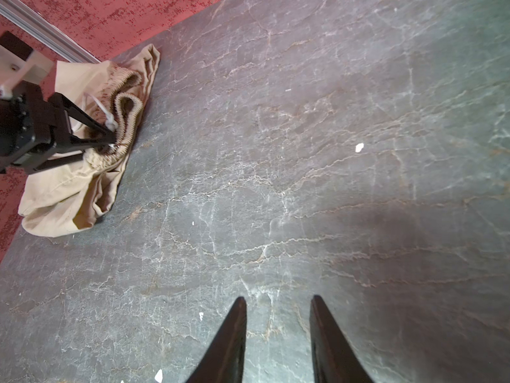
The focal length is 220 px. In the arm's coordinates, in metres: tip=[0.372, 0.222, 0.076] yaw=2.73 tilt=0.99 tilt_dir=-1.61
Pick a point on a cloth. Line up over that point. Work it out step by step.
Cloth: at (69, 193)
Going straight down, the gripper lands at: (317, 302)
Offset right in the picture ≈ -0.366 m
Offset up in the picture ≈ 0.135 m
Picture right, in the arm's axes = (cos(yaw), sin(yaw)) = (cos(2.73), sin(2.73)) = (-0.916, 0.400)
Picture up, in the arm's axes = (-sin(yaw), cos(yaw)) = (-0.400, -0.916)
Move = offset right × picture right + offset up × picture up = -0.366 × (-0.916, 0.400) + 0.135 × (-0.400, -0.916) = (0.281, -0.270) m
Goal = tip + move = (0.372, 0.222) + (0.281, -0.270) = (0.653, -0.048) m
Length of the move = √(0.281² + (-0.270)²) = 0.390 m
Lined up before the move (within 0.02 m)? 0.390 ≥ 0.02, so no
